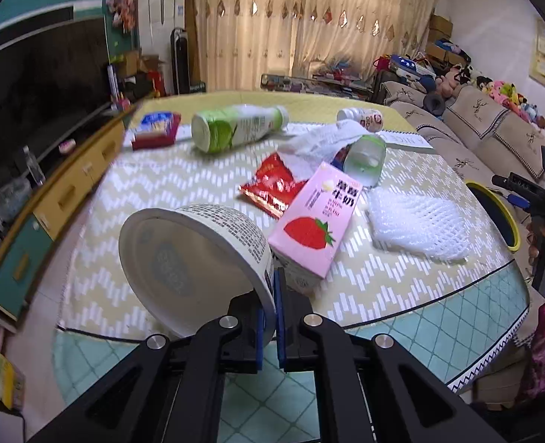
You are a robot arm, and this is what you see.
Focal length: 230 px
the white paper noodle bowl at (193,267) → the pink strawberry milk carton at (316,222) length = 9.8 centimetres.
spatial distance the red snack wrapper at (268,188) to the small white bottle at (365,116) = 26.4 centimetres.
the green-and-white bottle at (238,127) depth = 28.4 centimetres.
closer one (the red-and-blue box at (156,128), the red snack wrapper at (268,188)) = The red snack wrapper.
depth of the white paper noodle bowl at (193,267) = 11.8 centimetres.
